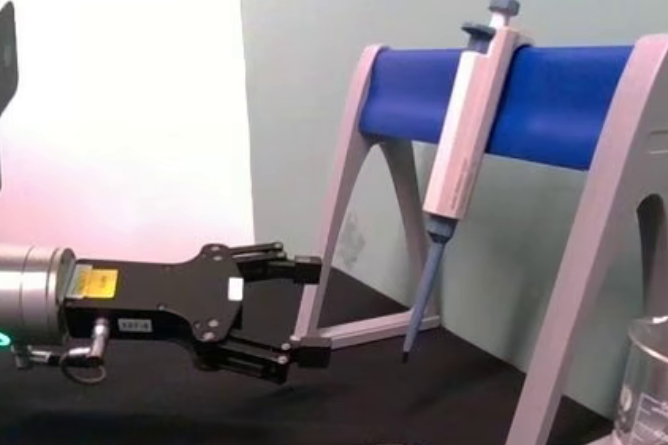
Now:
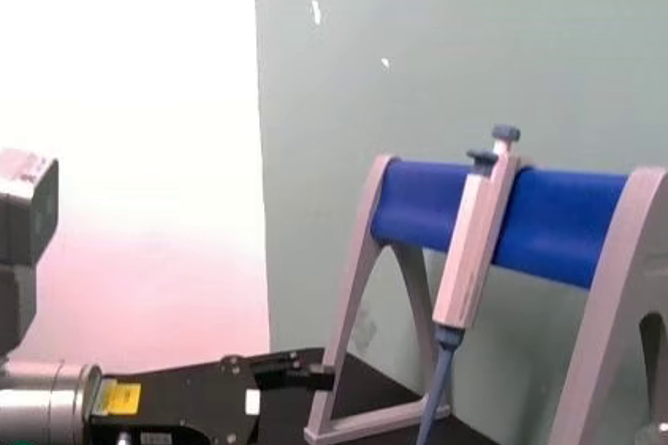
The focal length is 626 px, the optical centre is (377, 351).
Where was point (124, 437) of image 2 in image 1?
[101, 322]
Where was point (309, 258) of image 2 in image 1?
[294, 171]
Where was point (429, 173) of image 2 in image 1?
[420, 60]
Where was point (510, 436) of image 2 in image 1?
[499, 344]
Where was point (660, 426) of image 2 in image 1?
[654, 320]
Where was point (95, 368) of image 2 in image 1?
[68, 251]
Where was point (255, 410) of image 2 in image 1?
[238, 297]
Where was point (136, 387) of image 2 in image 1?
[113, 272]
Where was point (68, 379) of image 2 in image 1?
[40, 260]
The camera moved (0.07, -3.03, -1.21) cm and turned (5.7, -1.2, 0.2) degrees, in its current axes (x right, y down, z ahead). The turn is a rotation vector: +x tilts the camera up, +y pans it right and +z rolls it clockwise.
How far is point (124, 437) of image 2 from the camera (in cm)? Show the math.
In image 1: (101, 322)
Lens distortion: small
Without the rotation = (101, 322) rotated by (-5.7, 1.2, -0.2) degrees = (116, 385)
Shift in y = 385 − 437 = -52 px
Pixels from centre = 385 − 351 = 34 px
Depth = (focal length × move down − pixels from centre × move ahead) ÷ shift = (626 × (-3.03) − 34 × (-1.21)) ÷ (-52) = (-1896.78 − (-41.14)) ÷ (-52) = -1855.64 ÷ (-52) = 35.7 cm
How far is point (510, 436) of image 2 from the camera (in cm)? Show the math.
In image 1: (499, 344)
Lens distortion: small
Without the rotation = (499, 344) rotated by (-5.7, 1.2, -0.2) degrees = (513, 406)
Shift in y = 406 − 436 = -30 px
Pixels from centre = 406 − 351 = 55 px
Depth = (focal length × move down − pixels from centre × move ahead) ÷ shift = (626 × (-3.03) − 55 × (-1.21)) ÷ (-30) = (-1896.78 − (-66.55)) ÷ (-30) = -1830.23 ÷ (-30) = 61.0 cm
